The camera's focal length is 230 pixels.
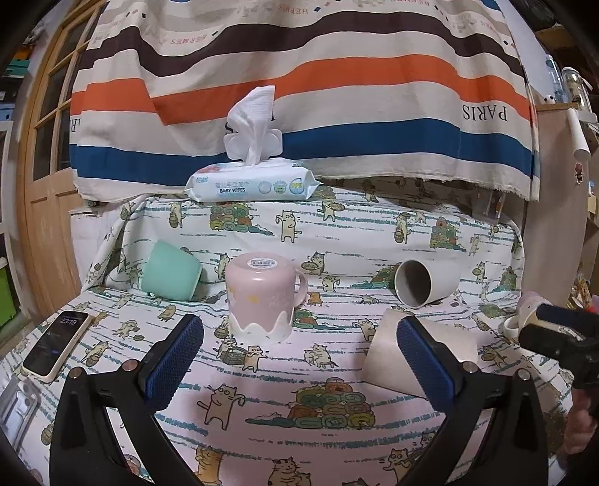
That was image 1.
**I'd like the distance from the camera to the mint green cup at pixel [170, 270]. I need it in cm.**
31.7

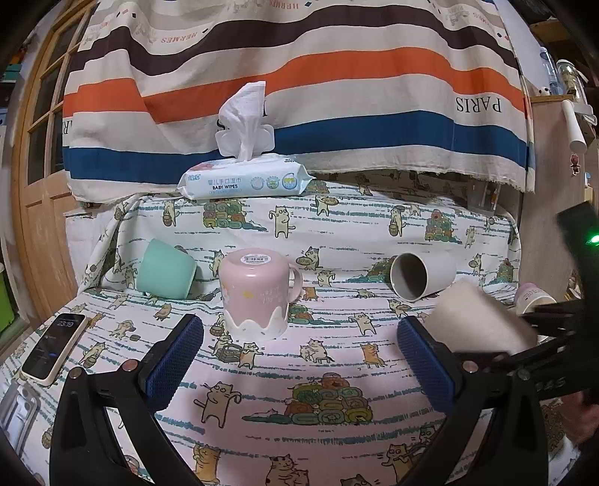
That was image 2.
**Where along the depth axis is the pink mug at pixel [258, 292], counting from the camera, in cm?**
23.6

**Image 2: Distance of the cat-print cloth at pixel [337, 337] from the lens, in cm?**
26.7

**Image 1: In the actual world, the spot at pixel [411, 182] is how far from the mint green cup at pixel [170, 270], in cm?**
56.0

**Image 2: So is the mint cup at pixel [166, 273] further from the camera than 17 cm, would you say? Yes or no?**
Yes

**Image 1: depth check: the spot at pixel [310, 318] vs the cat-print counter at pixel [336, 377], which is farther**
spot at pixel [310, 318]

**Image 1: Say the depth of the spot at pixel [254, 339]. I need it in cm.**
25.3

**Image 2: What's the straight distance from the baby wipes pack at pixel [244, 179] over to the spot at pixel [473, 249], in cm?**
49.4

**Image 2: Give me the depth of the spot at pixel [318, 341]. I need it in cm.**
26.0

